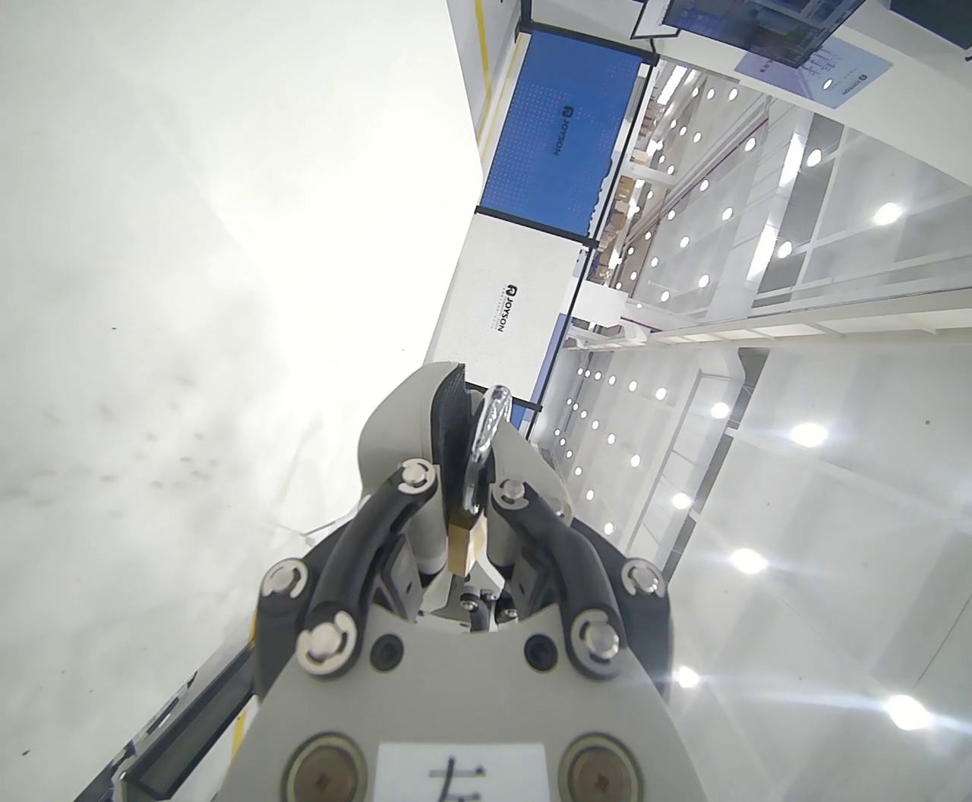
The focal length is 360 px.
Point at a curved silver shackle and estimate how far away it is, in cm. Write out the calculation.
Location: (497, 402)
Edge pixels: (467, 515), (502, 386)
Apparent size = sqrt((502 - 467)^2 + (515 - 386)^2) = 134 px
Real size ≈ 4.5 cm
Depth = focal length * real size / apparent size = 360 * 4.5 / 134 = 12.1 cm
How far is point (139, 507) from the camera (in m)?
0.17
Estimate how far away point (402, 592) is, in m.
0.09
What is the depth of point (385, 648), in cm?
6.3
